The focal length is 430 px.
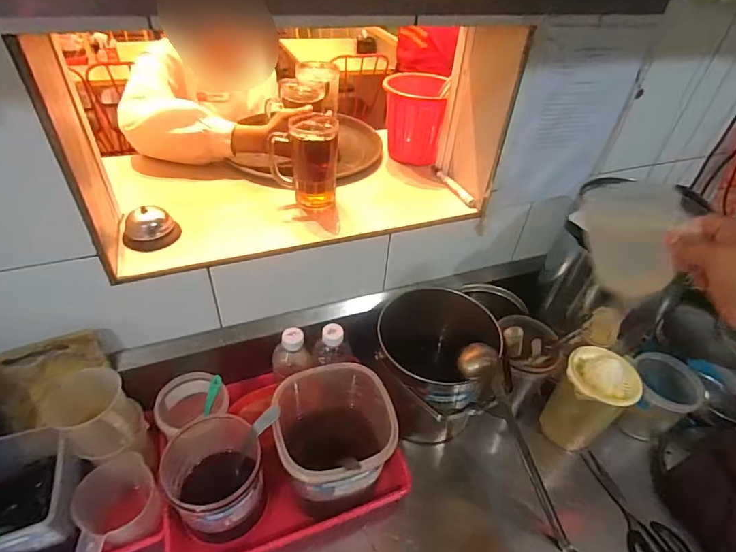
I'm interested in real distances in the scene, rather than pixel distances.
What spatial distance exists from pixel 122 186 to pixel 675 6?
0.96 meters

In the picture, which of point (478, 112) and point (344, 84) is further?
point (344, 84)

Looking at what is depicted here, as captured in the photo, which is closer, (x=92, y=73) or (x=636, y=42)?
(x=636, y=42)

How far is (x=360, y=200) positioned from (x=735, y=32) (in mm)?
690

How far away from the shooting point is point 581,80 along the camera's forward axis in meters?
0.68

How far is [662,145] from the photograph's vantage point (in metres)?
0.86

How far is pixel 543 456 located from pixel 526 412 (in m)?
0.09

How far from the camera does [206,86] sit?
101.2 centimetres

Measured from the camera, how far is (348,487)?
581 mm

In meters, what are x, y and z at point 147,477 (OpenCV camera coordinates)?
(-0.306, 0.280, 0.597)

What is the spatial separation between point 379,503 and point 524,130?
2.062ft

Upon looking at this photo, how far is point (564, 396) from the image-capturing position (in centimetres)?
72.1

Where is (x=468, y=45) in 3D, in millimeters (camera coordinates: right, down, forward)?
(168, -388, 721)

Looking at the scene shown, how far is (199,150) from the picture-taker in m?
0.79

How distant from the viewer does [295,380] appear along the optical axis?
631mm

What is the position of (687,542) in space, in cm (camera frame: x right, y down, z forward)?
(50.0, 41.6, 66.9)

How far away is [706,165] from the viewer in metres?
0.87

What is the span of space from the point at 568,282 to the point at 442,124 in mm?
375

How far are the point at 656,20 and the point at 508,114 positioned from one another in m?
0.25

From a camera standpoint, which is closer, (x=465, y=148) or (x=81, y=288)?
(x=81, y=288)

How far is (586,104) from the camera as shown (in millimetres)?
722

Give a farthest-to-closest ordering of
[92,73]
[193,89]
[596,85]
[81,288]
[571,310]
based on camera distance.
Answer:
[92,73] > [193,89] > [571,310] > [596,85] > [81,288]

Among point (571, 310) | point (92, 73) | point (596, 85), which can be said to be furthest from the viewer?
point (92, 73)
